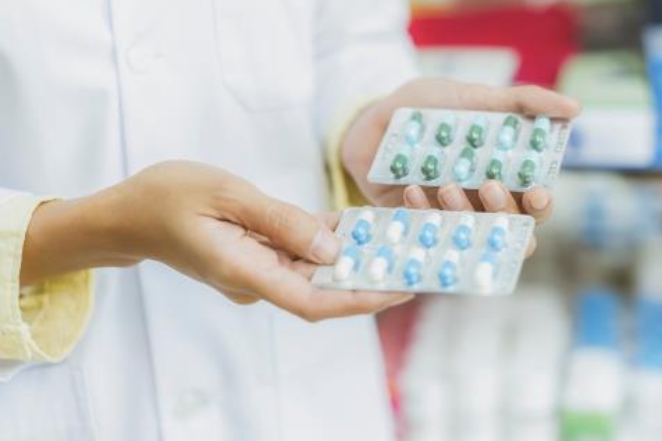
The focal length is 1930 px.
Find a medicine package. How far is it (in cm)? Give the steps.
Pixel: (427, 252)
Edge pixels: (313, 274), (525, 249)
Span in pixels = sqrt((525 - 313)**2 + (274 - 249)**2) = 213 px
Real span ~ 9.3 cm
Depth = focal length * real span / span in pixels = 1930 * 9.3 / 213 = 84.3 cm
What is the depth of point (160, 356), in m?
0.94
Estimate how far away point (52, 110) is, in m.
0.90
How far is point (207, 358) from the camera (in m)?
0.97
